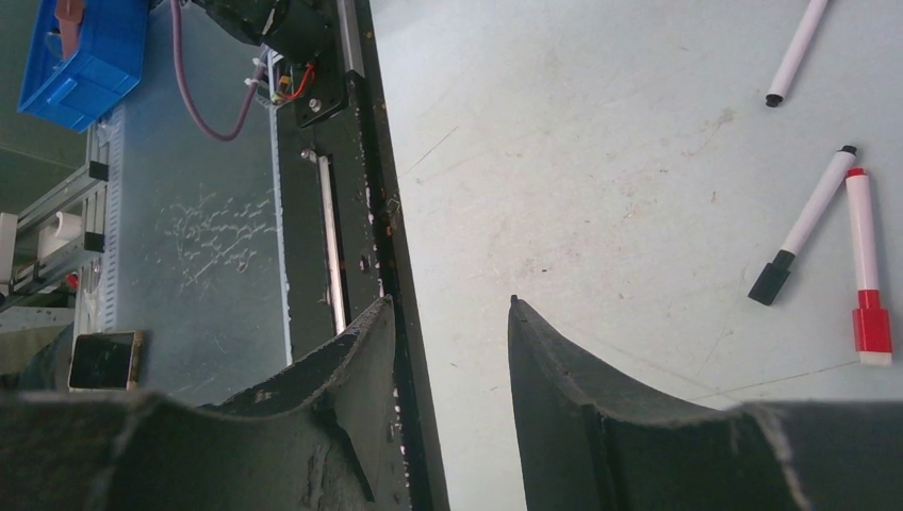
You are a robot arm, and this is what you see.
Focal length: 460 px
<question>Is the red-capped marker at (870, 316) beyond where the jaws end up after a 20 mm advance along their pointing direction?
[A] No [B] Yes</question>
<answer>B</answer>
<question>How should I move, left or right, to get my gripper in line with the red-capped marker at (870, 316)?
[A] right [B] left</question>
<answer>A</answer>
